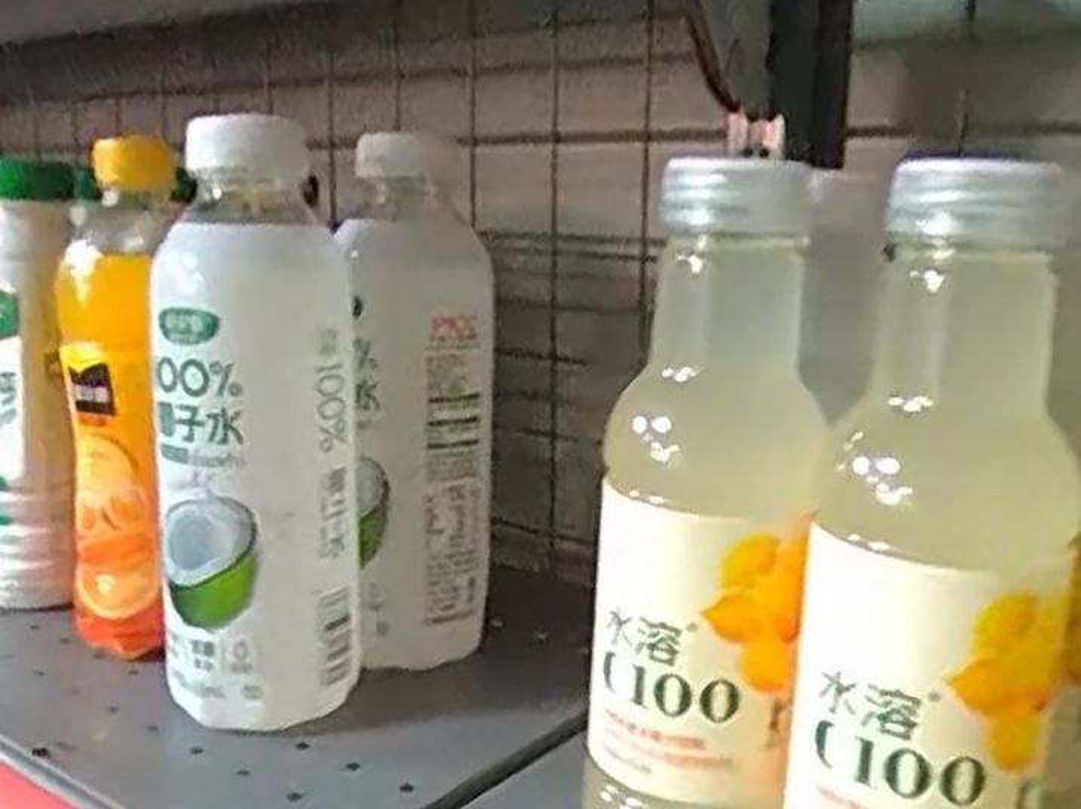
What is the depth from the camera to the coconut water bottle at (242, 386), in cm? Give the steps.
Edge pixels: (246, 114), (261, 732)
Real size across the line of sight: about 21.9 cm
Size in pixels = sqrt((261 - 246)^2 + (732 - 114)^2) = 618 px
Focal length: about 1120 px
Distance from the camera = focal length * real size / size in pixels = 1120 * 21.9 / 618 = 39.7 cm
